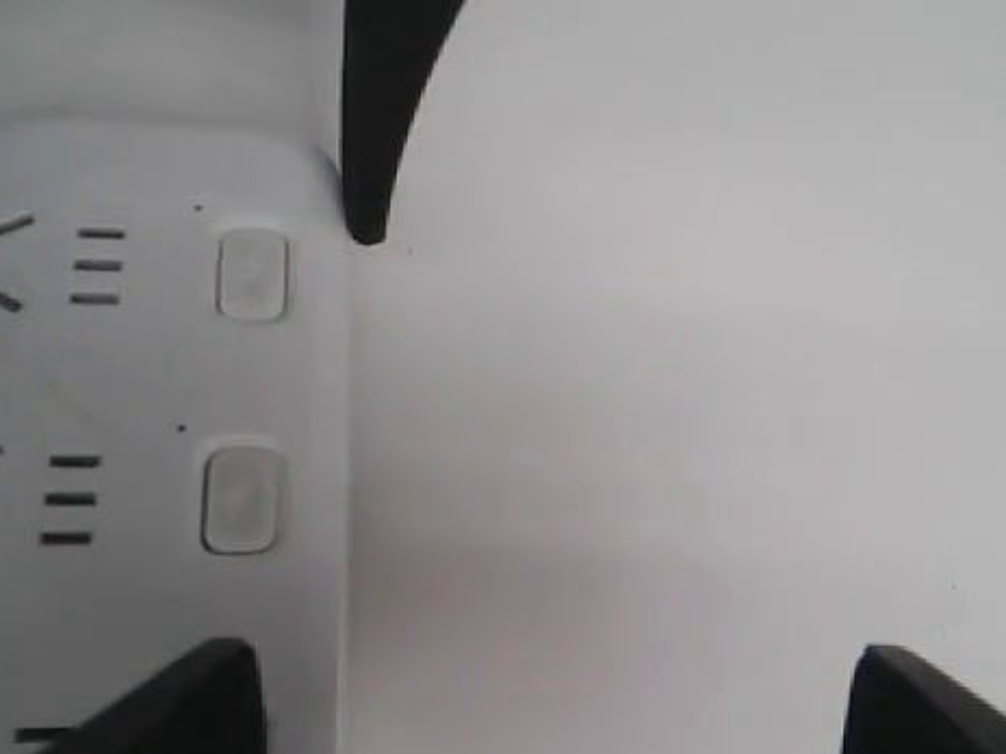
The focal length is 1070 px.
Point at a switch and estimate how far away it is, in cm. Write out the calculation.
Location: (243, 477)
Endpoints: (243, 447), (243, 553)
Apparent size = 553 - 447 = 106 px
True size ≈ 1.8 cm
Depth = focal length · true size / apparent size = 1070 · 1.8 / 106 = 18.2 cm
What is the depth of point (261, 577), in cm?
16.6
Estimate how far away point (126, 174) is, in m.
0.188
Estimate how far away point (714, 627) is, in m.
0.200
